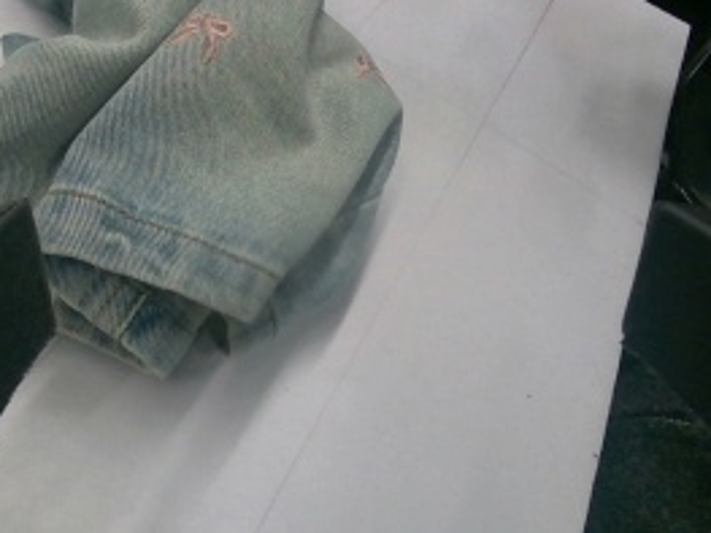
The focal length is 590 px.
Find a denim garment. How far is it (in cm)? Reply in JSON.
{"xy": [187, 125], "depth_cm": 17.5}
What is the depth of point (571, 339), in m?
0.271
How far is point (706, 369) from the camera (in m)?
0.075
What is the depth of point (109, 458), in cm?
19.0
